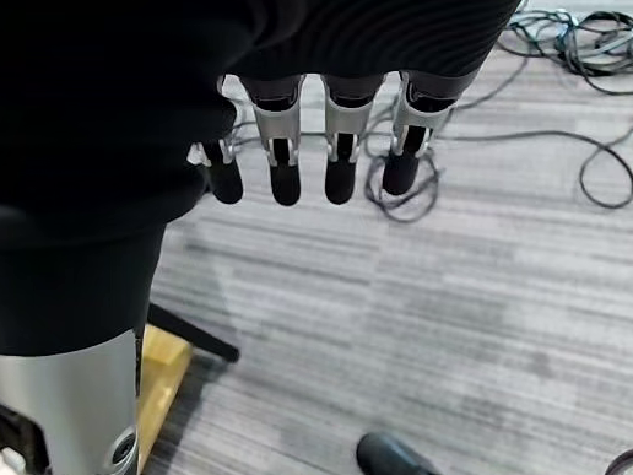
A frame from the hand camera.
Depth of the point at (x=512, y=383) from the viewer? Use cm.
It's roughly 57 cm from the lens.
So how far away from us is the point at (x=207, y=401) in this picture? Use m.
I'd estimate 0.67 m.
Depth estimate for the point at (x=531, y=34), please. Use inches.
35 in.
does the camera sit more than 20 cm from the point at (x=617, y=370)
Yep.
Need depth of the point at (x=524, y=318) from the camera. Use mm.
Maybe 609 mm.
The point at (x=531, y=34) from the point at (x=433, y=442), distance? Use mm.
About 886 mm, straight-line.
